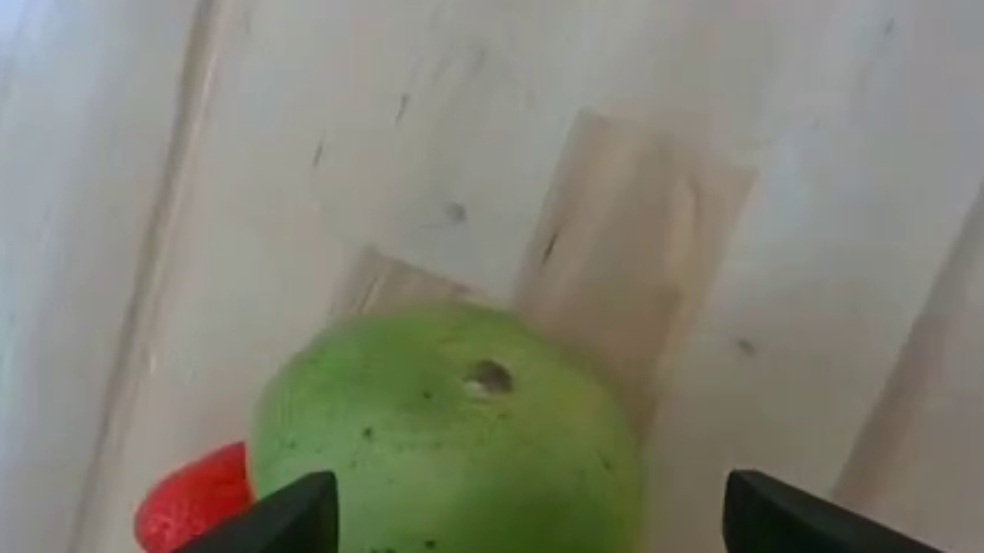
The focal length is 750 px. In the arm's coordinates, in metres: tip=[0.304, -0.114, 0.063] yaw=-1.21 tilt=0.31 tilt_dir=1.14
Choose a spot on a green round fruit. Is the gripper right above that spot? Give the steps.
Green round fruit: at (450, 512)
Going straight down, the gripper lands at: (550, 468)
Offset right in the picture ~ -0.015 m
Offset up in the picture ~ -0.006 m
Picture right, in the arm's axes = (cos(yaw), sin(yaw)) = (cos(-1.21), sin(-1.21)) = (0.353, -0.936)
Picture up, in the arm's axes = (-sin(yaw), cos(yaw)) = (0.936, 0.353)
Move = offset right * picture right + offset up * picture up = -0.015 * (0.353, -0.936) + (-0.006) * (0.936, 0.353) = (-0.011, 0.012) m
New position = tip + move = (0.304, -0.114) + (-0.011, 0.012) = (0.293, -0.102) m
Length of the move = sqrt((-0.011)**2 + 0.012**2) = 0.016 m
Lined up (within 0.02 m)? 0.016 < 0.02, so yes
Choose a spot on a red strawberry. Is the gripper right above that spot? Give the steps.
Red strawberry: at (195, 500)
Going straight down, the gripper lands at: (550, 468)
Offset right in the picture ~ -0.090 m
Offset up in the picture ~ -0.023 m
Picture right, in the arm's axes = (cos(yaw), sin(yaw)) = (cos(-1.21), sin(-1.21)) = (0.353, -0.936)
Picture up, in the arm's axes = (-sin(yaw), cos(yaw)) = (0.936, 0.353)
Move = offset right * picture right + offset up * picture up = -0.090 * (0.353, -0.936) + (-0.023) * (0.936, 0.353) = (-0.053, 0.076) m
New position = tip + move = (0.304, -0.114) + (-0.053, 0.076) = (0.251, -0.038) m
Length of the move = sqrt((-0.053)**2 + 0.076**2) = 0.093 m
Lined up (within 0.02 m)? 0.093 >= 0.02, so no
